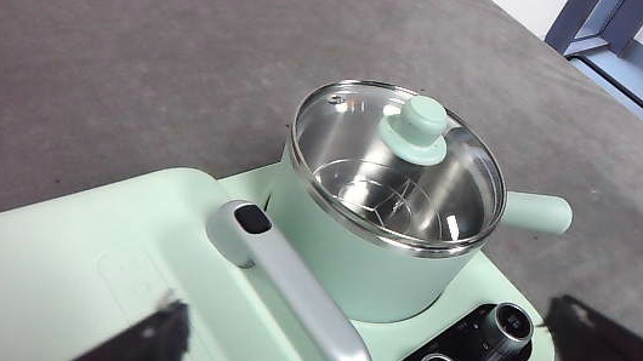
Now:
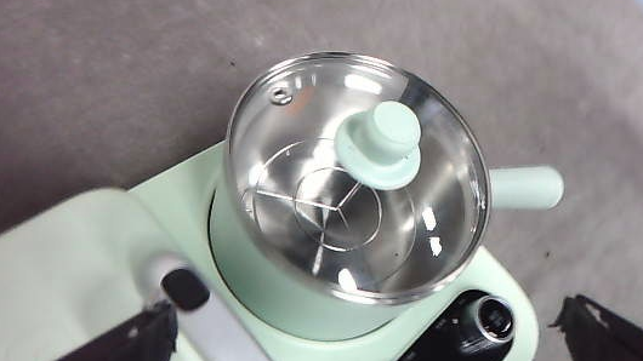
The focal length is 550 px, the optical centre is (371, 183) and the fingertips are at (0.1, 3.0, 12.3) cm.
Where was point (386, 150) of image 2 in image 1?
[419, 130]
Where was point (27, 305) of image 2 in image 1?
[120, 231]
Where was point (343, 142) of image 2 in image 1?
[385, 128]
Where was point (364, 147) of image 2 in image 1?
[402, 129]
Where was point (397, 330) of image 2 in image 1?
[423, 322]
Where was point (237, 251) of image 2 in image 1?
[292, 214]
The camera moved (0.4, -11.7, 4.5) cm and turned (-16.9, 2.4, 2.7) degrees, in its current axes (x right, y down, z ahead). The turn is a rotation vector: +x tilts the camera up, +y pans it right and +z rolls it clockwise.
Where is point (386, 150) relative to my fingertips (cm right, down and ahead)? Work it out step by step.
In image 1: (419, 130)
Lens distortion: small
Corrected for the turn = (419, 130) rotated by (16.9, -2.4, -2.7) degrees = (392, -45)
Shift in y = -45 - 150 = -195 px
Pixels from centre = -45 - 183 = -228 px
Depth = (focal length * move down - pixels from centre * move ahead) / shift = (550 * (-11.7) - (-228) * 4.5) / (-195) = (-6435 - (-1026)) / (-195) = -5409 / (-195) = 27.7 cm
Right of the camera = (x - centre x) * depth / focal length = (386 - 371) * 27.7 / 550 = 0.8 cm
Down from the camera = (y - centre y) * depth / focal length = (150 - 183) * 27.7 / 550 = -1.7 cm
Offset = (right, down, depth) - fingertips = (0.8, -1.7, 27.7) - (0.1, 3.0, 12.3) = (0.7, -4.7, 15.4) cm
Would the fingertips close on that exact spot? no
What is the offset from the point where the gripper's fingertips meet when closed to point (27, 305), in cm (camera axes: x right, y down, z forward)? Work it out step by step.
In image 1: (120, 231)
Lens distortion: small
Corrected for the turn = (120, 231) rotated by (16.9, -2.4, -2.7) degrees = (86, 79)
Shift in y = 79 - 305 = -226 px
Pixels from centre = 79 - 183 = -104 px
Depth = (focal length * move down - pixels from centre * move ahead) / shift = (550 * (-11.7) - (-104) * 4.5) / (-226) = (-6435 - (-468)) / (-226) = -5967 / (-226) = 26.4 cm
Right of the camera = (x - centre x) * depth / focal length = (27 - 371) * 26.4 / 550 = -16.5 cm
Down from the camera = (y - centre y) * depth / focal length = (305 - 183) * 26.4 / 550 = 5.9 cm
Offset = (right, down, depth) - fingertips = (-16.5, 5.9, 26.4) - (0.1, 3.0, 12.3) = (-16.6, 2.9, 14.1) cm
Would the fingertips close on that exact spot? no
